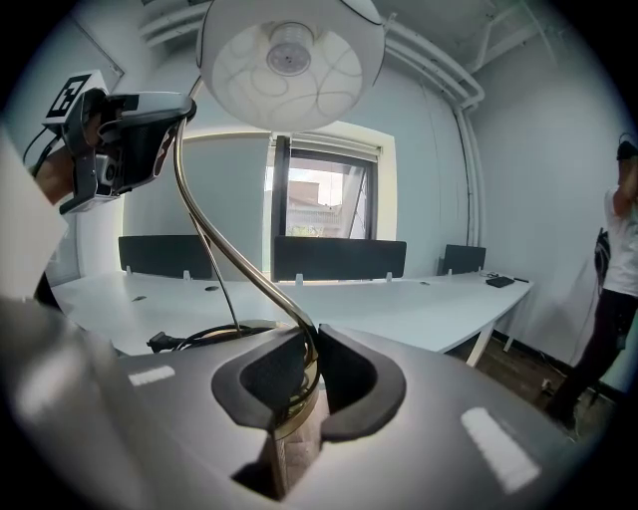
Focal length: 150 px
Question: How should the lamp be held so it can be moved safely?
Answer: Grip it firmly by its stem or base and keep it upright, so the shade doesn't knock against anything.

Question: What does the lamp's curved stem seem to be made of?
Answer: Shiny, gold-coloured metal

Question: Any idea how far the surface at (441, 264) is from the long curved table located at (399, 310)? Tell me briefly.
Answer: That's roughly 96.3 cm.

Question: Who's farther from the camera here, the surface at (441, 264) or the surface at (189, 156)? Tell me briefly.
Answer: The surface at (441, 264), I'd say.

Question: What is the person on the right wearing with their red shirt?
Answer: The shirt is white, worn with dark trousers.

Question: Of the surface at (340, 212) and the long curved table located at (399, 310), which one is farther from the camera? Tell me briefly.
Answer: The surface at (340, 212).

